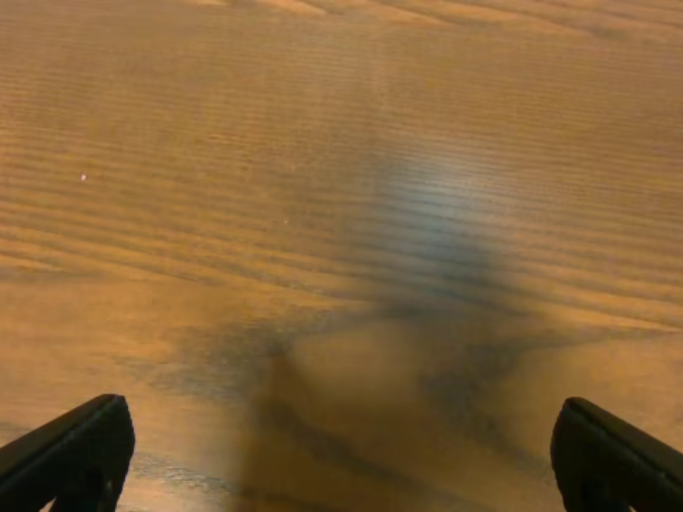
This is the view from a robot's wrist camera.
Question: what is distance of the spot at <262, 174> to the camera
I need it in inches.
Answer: Approx. 9 inches

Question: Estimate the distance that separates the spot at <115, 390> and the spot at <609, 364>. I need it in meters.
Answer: Approx. 0.20 meters

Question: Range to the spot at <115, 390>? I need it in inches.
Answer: Approx. 7 inches

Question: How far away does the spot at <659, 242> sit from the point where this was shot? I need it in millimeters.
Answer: Approx. 215 millimeters

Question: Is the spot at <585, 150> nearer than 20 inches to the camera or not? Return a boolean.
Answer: True

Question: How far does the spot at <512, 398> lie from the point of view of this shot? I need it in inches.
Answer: Approx. 7 inches

